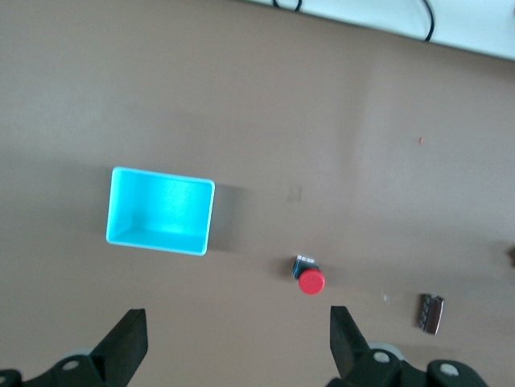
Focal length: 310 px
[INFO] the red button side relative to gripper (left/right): right
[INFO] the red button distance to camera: 45.8 centimetres
